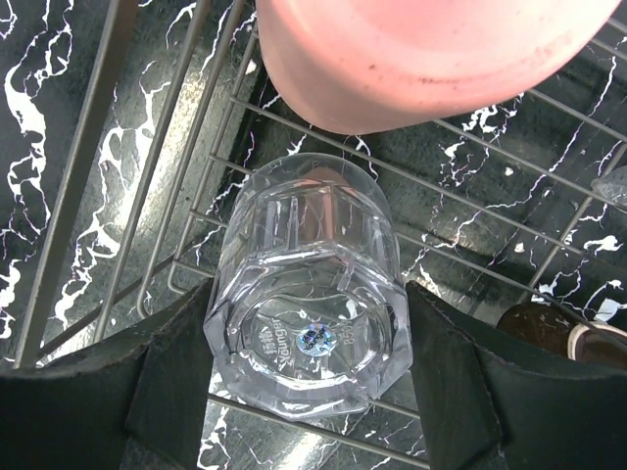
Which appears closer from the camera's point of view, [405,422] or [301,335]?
[301,335]

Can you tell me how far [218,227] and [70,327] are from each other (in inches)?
4.71

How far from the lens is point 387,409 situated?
0.270 meters

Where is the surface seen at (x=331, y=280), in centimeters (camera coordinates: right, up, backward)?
(0.4, -1.3, -11.8)

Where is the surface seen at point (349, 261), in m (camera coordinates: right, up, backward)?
(0.010, -0.007, -0.118)

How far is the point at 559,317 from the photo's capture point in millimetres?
201

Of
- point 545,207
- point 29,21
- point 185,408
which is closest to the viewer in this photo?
point 185,408

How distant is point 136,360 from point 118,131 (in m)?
0.170

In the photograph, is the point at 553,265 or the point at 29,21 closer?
the point at 29,21

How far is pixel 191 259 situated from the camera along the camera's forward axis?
9.12 inches

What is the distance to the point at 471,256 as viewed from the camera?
9.28 inches

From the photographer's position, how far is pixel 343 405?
12.8 cm

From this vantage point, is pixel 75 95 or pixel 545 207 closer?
pixel 75 95

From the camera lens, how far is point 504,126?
0.696ft

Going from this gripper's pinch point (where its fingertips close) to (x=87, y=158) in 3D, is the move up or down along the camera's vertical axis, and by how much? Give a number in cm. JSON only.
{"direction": "up", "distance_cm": 4.1}

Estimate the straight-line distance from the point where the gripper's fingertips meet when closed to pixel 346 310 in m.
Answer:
0.031

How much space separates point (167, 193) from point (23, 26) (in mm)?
105

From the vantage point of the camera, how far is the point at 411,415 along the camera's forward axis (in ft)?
0.875

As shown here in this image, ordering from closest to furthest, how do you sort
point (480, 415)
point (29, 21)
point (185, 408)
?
1. point (480, 415)
2. point (185, 408)
3. point (29, 21)

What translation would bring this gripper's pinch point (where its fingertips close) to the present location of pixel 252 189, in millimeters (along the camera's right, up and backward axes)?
(-24, 39, 0)

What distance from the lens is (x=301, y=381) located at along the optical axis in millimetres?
126

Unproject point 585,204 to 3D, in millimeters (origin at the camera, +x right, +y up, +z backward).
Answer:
(145, 19, -206)

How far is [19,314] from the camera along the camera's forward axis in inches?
9.42

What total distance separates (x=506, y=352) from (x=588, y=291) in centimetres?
21.6

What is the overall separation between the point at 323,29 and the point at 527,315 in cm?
19.9

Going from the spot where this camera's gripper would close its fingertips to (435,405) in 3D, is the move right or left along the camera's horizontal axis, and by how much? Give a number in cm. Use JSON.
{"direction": "right", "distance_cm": 3.6}

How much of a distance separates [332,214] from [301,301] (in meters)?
0.031
